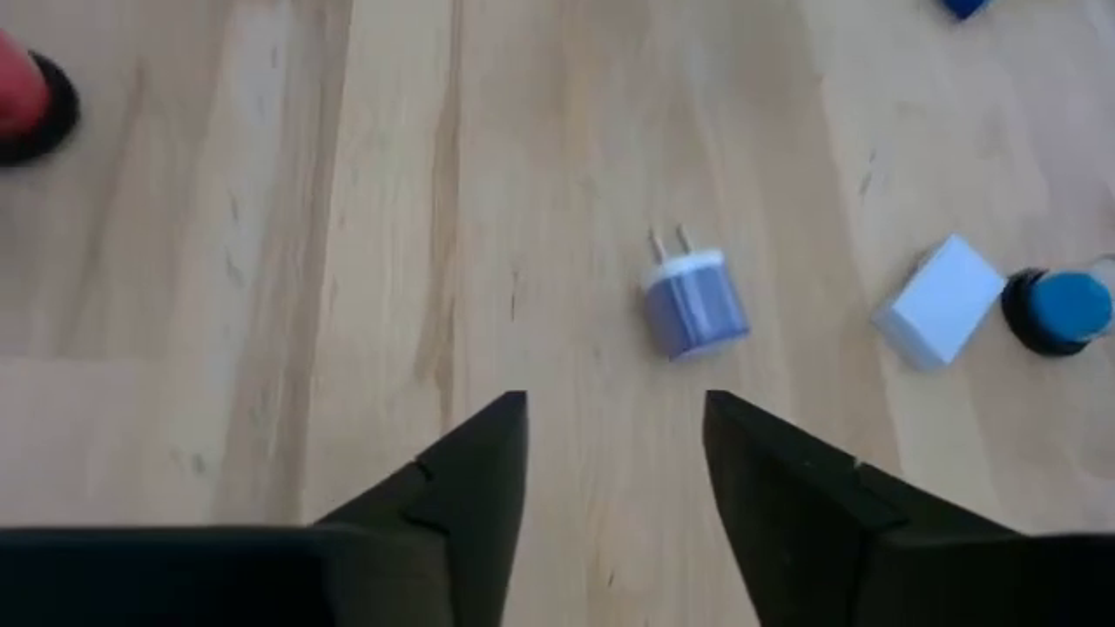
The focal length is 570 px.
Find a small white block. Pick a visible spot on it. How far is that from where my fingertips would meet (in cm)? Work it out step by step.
Where the fingertips would meet: at (616, 412), depth ≈ 10.9 cm
Small white block: at (927, 321), depth ≈ 24.6 cm
Ahead = object depth - fingertip depth = 24.6 - 10.9 = 13.7 cm
Right of the fingertips ≈ 15.0 cm
Down from the fingertips ≈ -1.6 cm
Total distance = √(ahead² + right² + down²) = √(13.7² + 15.0² + (-1.6)²) = 20.4 cm
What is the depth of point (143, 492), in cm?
17.2
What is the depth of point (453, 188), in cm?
22.8
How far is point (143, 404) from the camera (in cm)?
17.9
